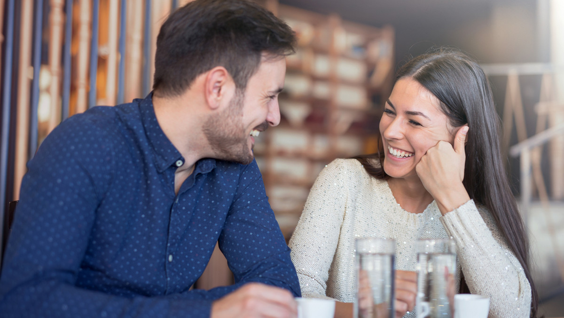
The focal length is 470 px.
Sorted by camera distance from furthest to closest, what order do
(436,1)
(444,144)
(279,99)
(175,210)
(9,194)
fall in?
(279,99) > (436,1) > (9,194) > (444,144) > (175,210)

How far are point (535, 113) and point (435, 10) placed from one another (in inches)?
43.3

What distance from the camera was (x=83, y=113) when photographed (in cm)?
102

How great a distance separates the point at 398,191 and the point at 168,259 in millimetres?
914

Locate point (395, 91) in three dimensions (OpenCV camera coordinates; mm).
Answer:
(376, -225, 1574)

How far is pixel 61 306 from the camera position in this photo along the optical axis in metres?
0.77

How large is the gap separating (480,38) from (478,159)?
7.58ft

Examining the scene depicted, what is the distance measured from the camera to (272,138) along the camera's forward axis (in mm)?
4328

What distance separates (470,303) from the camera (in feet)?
2.77

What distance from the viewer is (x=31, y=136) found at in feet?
7.63

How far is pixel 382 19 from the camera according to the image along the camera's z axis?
4.39 meters

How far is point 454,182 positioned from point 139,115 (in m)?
0.88

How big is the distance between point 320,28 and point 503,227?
3583 mm

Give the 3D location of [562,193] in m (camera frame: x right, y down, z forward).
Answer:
(1.88, 0.23, 3.18)

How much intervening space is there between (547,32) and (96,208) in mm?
3421

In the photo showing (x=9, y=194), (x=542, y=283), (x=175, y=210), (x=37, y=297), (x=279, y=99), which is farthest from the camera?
(x=279, y=99)

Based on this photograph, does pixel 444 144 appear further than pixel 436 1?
No

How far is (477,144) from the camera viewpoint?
59.9 inches

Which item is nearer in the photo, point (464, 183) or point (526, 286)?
point (526, 286)

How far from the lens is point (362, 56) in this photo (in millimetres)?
4918

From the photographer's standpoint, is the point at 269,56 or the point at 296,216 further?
the point at 296,216

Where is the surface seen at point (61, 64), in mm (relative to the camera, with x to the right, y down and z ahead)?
(-1120, -478, 2410)

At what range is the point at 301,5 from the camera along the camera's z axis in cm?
451
